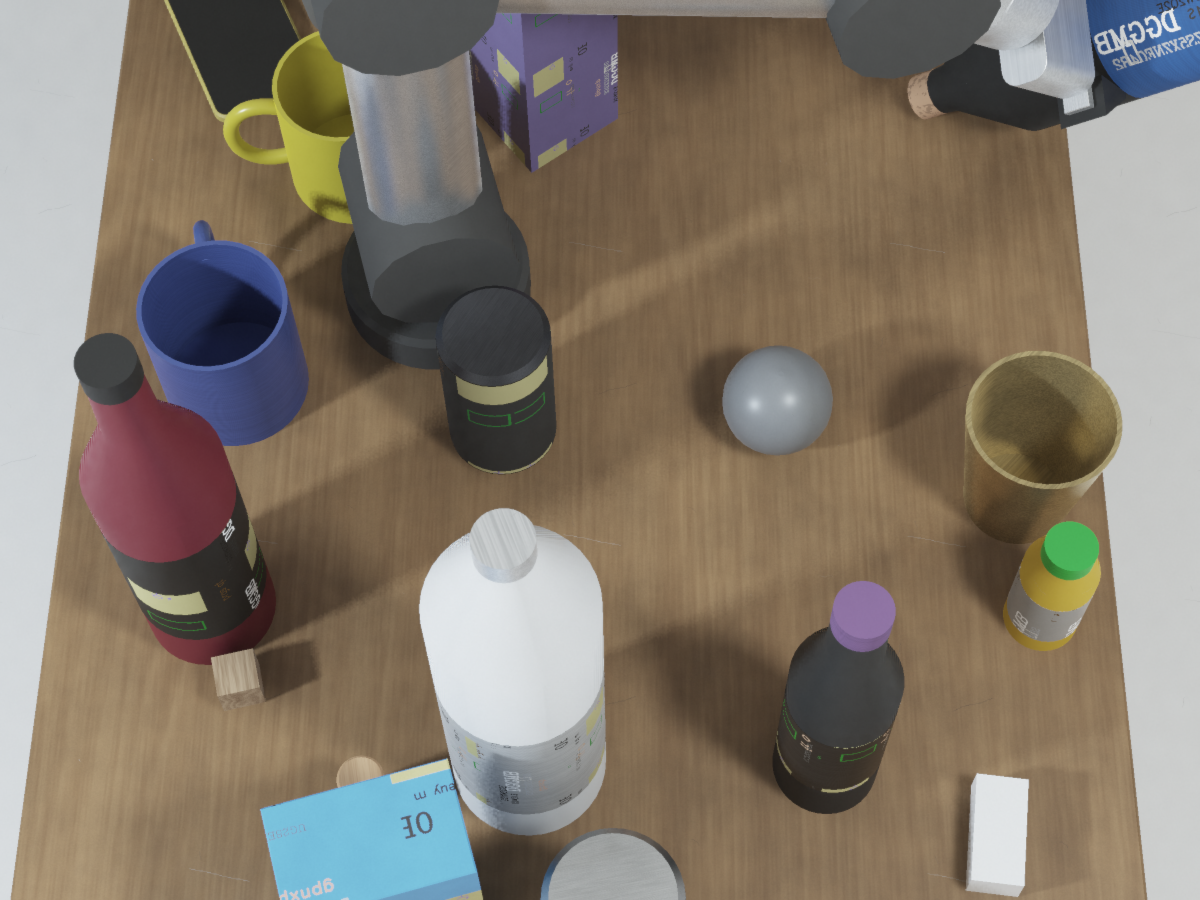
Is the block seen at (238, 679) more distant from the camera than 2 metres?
no

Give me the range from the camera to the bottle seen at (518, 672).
1.02 metres

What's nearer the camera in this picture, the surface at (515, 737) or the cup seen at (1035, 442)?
the surface at (515, 737)

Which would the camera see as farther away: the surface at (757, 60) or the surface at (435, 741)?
the surface at (757, 60)

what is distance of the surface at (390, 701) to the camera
1.27 metres

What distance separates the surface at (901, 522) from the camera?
1.32 metres

